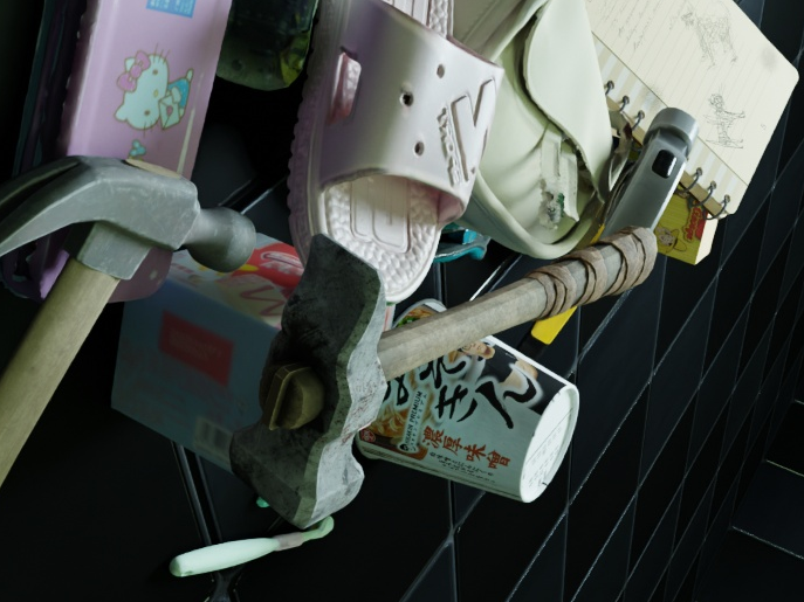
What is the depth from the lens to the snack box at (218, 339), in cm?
52.0
